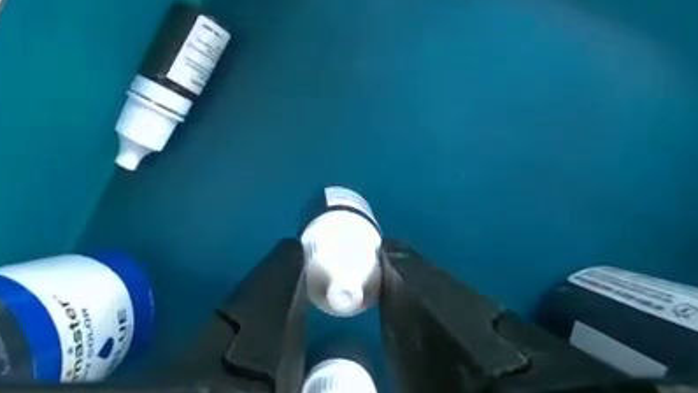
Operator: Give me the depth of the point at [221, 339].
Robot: Maybe 66 millimeters.
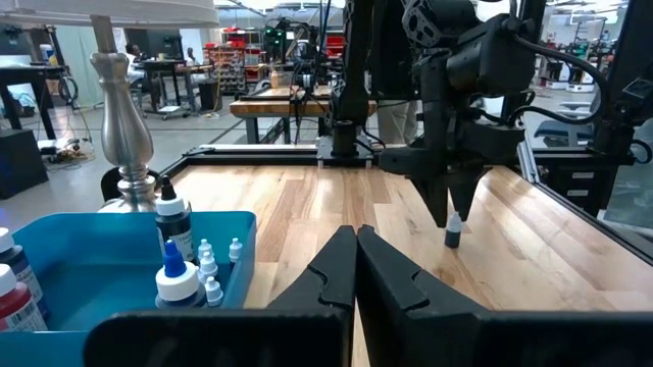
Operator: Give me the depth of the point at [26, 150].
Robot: Maybe 3009 millimeters.
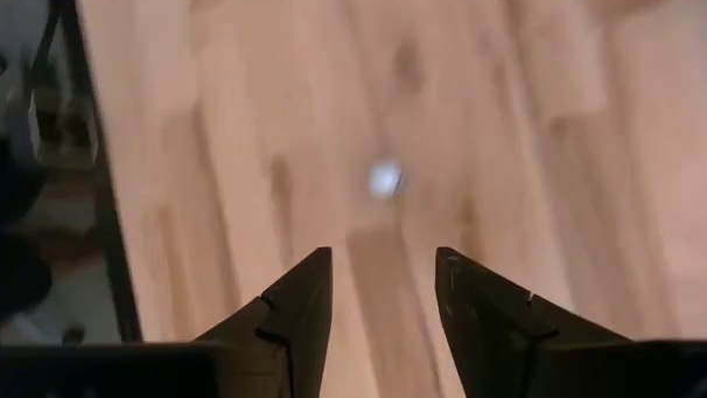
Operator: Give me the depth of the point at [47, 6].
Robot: Maybe 319 millimeters.
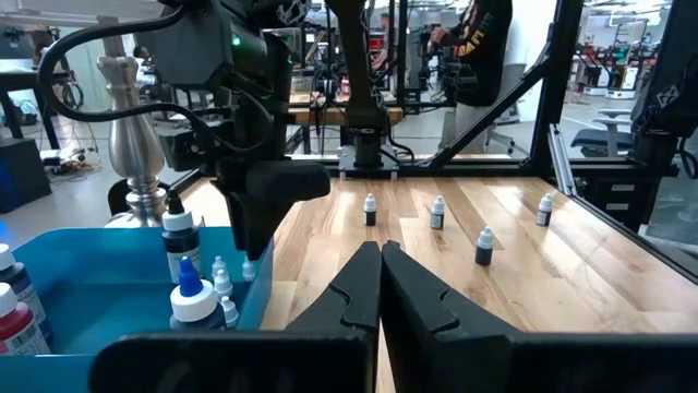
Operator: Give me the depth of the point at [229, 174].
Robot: Maybe 302 millimeters.
